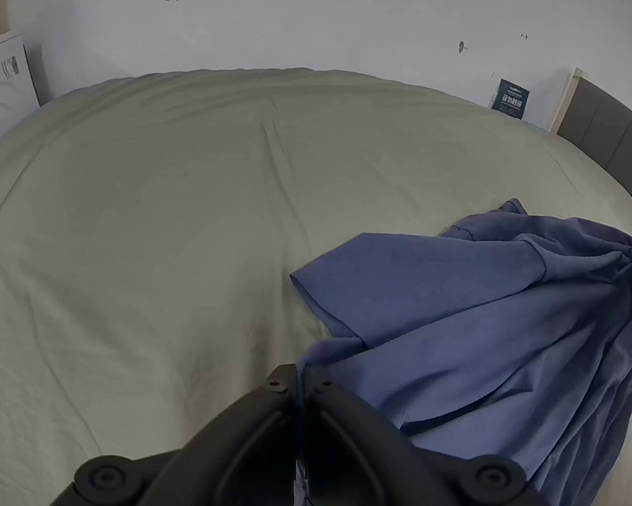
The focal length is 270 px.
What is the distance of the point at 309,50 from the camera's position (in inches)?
28.37

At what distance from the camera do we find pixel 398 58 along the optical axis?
74.5cm

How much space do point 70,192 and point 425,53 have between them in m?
1.046

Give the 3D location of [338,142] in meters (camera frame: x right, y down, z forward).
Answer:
(0.033, -0.158, 0.368)

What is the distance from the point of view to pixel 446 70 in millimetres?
768

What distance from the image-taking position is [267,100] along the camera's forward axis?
458 millimetres

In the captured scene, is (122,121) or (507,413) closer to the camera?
(507,413)

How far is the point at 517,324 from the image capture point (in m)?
0.180

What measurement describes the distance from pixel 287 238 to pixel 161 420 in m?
0.176

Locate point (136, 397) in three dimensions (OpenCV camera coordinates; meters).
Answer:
(-0.118, 0.098, 0.139)

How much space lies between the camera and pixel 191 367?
160 millimetres

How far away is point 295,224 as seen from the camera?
25.1cm

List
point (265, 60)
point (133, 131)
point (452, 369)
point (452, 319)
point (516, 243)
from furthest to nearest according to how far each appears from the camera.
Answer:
point (265, 60) > point (133, 131) > point (516, 243) > point (452, 319) > point (452, 369)

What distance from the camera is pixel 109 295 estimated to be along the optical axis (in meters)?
0.180

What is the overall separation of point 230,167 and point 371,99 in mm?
395

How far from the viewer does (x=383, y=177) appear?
32.0 centimetres

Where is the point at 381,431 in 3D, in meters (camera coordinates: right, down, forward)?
(0.019, 0.049, 0.064)

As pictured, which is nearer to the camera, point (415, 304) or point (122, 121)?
point (415, 304)

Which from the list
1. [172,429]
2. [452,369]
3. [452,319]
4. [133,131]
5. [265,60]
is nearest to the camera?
[172,429]

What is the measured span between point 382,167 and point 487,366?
262 millimetres

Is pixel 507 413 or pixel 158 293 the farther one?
pixel 158 293

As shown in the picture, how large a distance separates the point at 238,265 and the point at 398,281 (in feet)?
0.426

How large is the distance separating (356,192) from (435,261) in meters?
0.120
